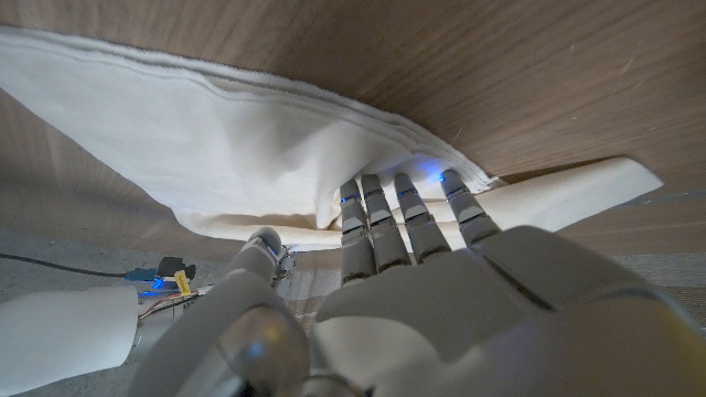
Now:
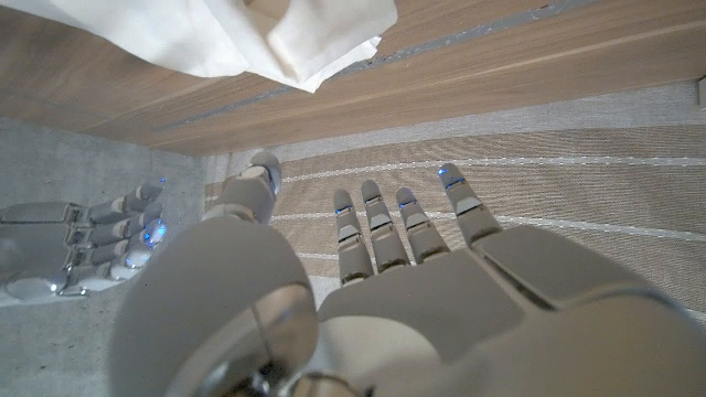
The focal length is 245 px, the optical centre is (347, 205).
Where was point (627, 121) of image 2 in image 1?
out of view
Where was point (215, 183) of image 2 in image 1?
[297, 301]
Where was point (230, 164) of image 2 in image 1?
[312, 283]
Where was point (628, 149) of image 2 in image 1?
out of view
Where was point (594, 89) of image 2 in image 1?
out of view
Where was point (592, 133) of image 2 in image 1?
out of view
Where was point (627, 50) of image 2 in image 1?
out of view
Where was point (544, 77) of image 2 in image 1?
out of view
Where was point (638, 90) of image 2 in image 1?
out of view
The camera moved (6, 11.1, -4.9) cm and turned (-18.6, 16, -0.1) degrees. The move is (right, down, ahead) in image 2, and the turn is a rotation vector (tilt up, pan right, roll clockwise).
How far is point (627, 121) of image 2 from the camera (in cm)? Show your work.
In image 1: out of view, so can't triangulate
Estimated depth ≈ 42.1 cm
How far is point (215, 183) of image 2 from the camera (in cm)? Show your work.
In image 1: (297, 301)
Lens distortion: small, but non-square pixels can throw off triangulation
Estimated depth ≈ 95.3 cm
